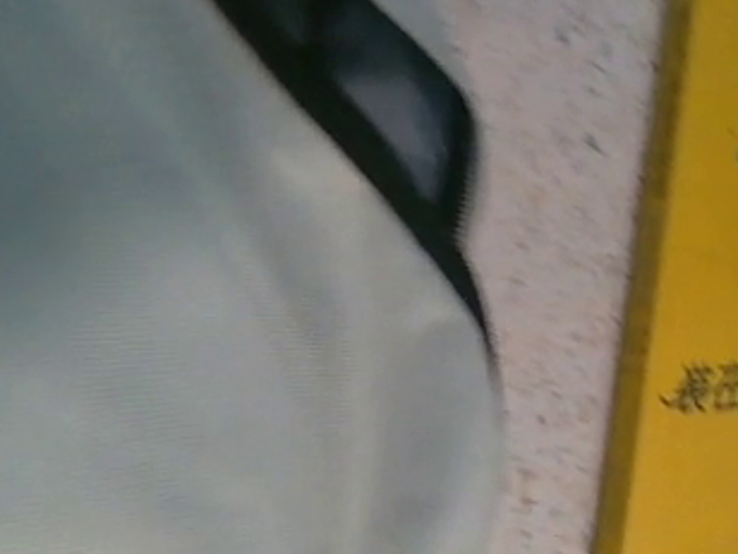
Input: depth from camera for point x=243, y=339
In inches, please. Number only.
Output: 7.2
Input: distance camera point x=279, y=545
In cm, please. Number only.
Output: 18.1
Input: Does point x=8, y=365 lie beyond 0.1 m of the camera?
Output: yes
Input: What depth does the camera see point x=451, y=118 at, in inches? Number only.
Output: 8.6
